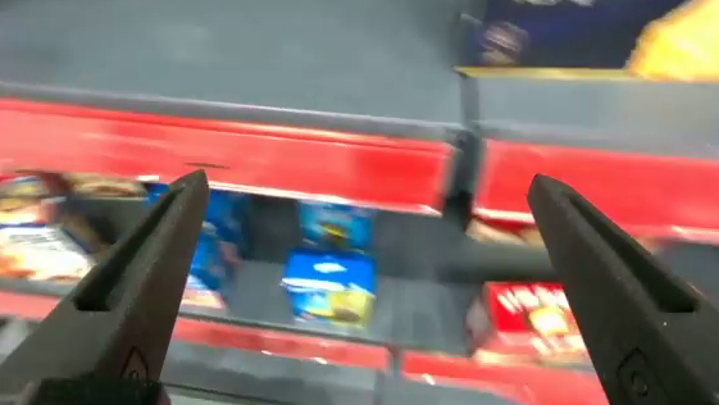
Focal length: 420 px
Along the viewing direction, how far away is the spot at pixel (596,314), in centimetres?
9.5 cm
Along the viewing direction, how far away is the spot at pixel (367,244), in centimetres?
57.4 cm
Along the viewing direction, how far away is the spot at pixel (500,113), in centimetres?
21.1 cm
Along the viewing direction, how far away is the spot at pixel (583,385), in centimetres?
53.9 cm
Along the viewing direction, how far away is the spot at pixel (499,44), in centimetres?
21.1 cm
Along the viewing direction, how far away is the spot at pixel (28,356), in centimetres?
6.4 cm
